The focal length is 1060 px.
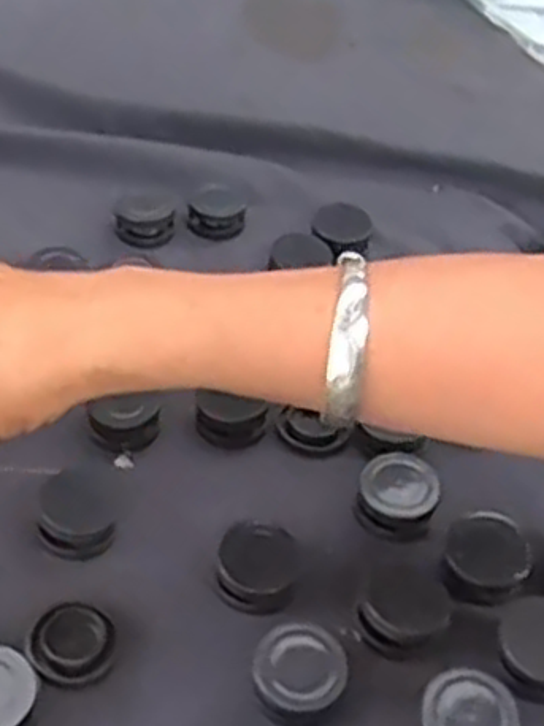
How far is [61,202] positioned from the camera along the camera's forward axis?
1.937 feet

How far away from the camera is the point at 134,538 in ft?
1.452

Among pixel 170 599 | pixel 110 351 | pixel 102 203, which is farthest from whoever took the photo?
pixel 102 203

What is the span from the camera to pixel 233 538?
423 mm

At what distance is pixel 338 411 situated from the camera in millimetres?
368

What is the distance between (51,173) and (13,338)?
0.272m

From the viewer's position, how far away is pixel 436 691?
39.3 centimetres

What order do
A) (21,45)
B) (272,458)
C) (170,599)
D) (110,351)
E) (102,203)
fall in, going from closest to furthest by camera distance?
(110,351)
(170,599)
(272,458)
(102,203)
(21,45)

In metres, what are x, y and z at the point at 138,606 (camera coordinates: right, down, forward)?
(-0.053, 0.096, 0.420)

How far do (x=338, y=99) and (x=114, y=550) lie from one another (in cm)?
39.5

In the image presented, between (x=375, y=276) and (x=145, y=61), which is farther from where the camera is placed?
(x=145, y=61)

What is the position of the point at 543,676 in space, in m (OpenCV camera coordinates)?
(0.098, 0.114, 0.400)

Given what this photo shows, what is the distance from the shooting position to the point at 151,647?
408 mm

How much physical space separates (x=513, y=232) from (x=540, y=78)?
0.212 m

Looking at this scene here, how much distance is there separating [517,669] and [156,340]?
7.25 inches

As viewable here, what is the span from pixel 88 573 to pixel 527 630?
17.2cm

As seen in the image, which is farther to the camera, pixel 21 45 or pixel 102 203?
pixel 21 45

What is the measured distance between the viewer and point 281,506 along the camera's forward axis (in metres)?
0.458

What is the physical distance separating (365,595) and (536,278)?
0.142 meters

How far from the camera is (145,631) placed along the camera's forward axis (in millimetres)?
412

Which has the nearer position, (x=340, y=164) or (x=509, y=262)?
(x=509, y=262)

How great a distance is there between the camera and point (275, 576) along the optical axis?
42.1cm

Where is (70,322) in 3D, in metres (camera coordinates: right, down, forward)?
(-0.069, -0.014, 0.356)
